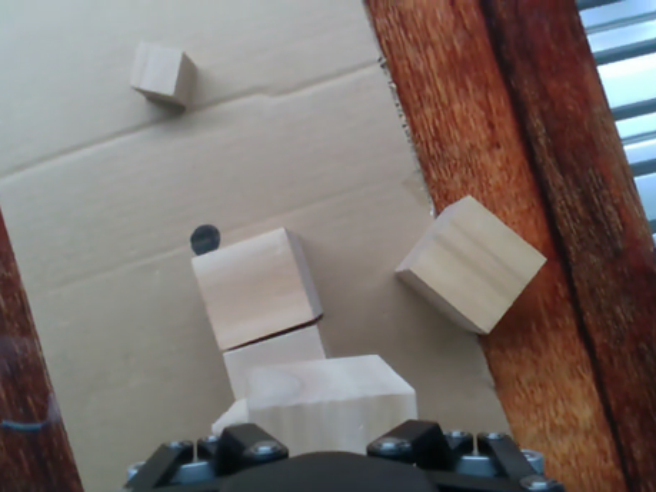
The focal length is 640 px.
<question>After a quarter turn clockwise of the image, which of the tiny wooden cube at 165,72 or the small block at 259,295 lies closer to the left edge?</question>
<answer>the small block</answer>
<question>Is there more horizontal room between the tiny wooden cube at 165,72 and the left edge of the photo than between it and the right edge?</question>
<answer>no</answer>
